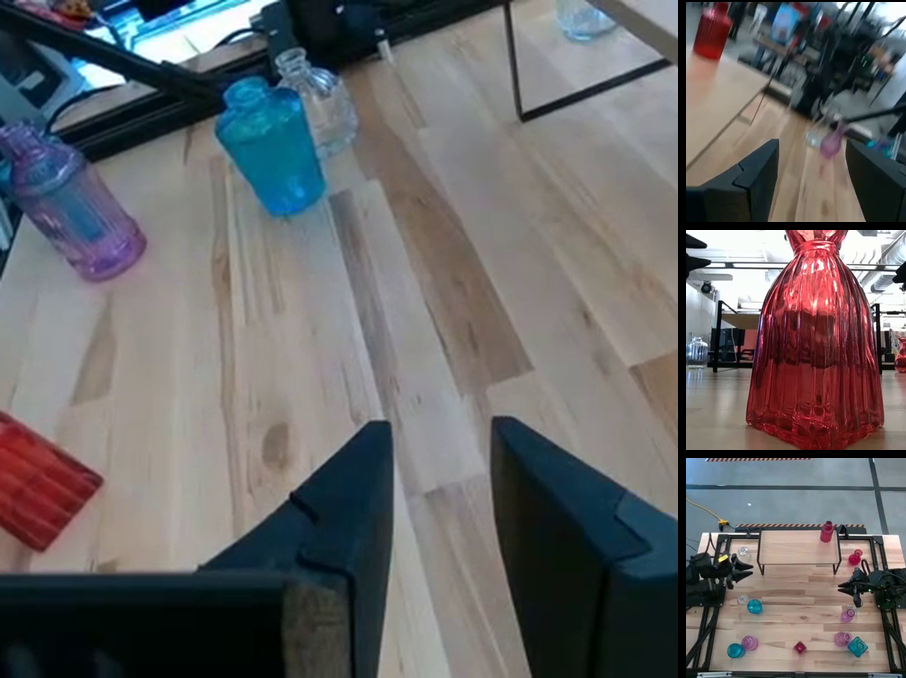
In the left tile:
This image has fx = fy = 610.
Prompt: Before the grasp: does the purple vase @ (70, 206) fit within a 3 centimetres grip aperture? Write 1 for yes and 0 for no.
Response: 0

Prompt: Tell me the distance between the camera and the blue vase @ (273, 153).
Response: 45.9 centimetres.

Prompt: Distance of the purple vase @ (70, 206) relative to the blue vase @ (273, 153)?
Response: 16.6 centimetres.

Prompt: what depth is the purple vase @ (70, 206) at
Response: 47.4 centimetres.

